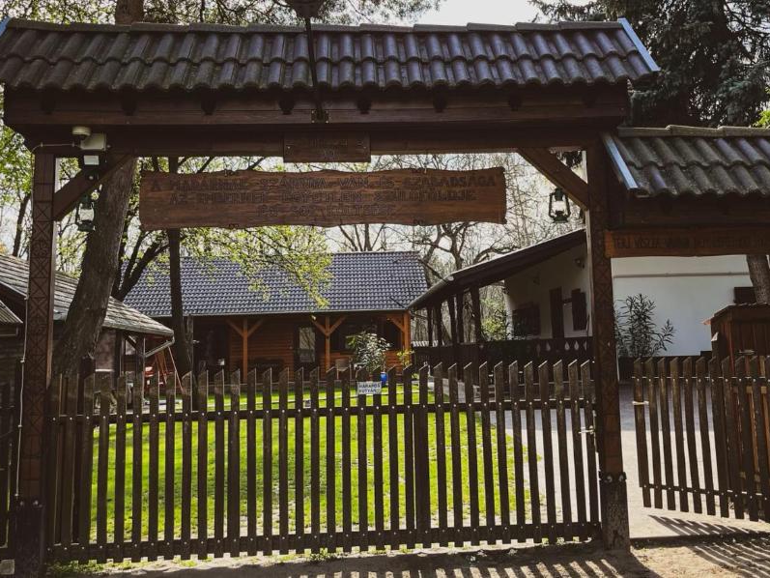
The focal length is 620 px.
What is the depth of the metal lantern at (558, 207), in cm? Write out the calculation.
Edges: (558, 187), (558, 223)
Real size ≈ 39.2 cm
Apparent size = 223 − 187 = 36 px
Depth = focal length × real size ÷ apparent size = 620 × 39.2 ÷ 36 = 675.1 cm
